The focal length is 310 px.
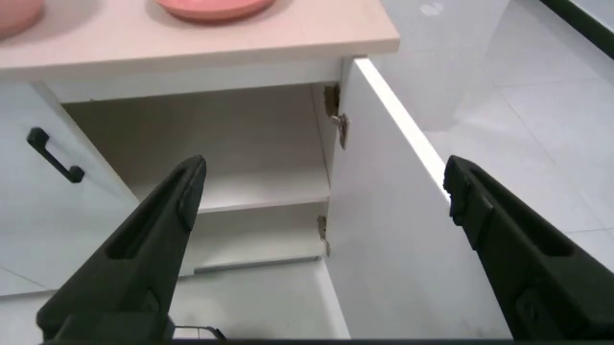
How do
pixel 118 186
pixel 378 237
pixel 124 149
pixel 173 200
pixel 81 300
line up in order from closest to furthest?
pixel 81 300, pixel 173 200, pixel 378 237, pixel 118 186, pixel 124 149

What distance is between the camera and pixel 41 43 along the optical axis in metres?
0.339

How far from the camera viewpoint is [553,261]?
0.244ft

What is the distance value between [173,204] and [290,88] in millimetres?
783

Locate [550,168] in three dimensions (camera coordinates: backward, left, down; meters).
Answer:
(-1.199, -0.956, -0.022)

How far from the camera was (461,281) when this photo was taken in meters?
0.244

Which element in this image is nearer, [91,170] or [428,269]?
[428,269]

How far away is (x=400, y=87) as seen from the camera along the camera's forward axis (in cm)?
113.3

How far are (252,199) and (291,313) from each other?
42.7 cm

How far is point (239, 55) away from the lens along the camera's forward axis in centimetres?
32.5

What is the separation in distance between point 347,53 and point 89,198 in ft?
1.628

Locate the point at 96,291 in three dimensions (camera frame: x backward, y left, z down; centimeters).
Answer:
(-6.7, 4.5, 2.5)

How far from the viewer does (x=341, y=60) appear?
373 millimetres

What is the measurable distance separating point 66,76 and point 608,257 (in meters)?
1.427

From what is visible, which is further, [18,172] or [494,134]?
[494,134]

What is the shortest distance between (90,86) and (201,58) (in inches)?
6.07

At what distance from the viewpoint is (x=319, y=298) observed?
907 mm

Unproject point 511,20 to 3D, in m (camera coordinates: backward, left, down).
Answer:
(-1.806, -1.218, -0.901)

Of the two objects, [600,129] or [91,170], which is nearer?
[91,170]

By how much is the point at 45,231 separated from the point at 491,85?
174.5 centimetres

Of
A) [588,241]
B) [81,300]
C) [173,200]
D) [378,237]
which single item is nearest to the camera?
[81,300]

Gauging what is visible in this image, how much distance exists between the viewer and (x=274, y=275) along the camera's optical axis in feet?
3.112

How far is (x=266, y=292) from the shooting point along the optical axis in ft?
3.019
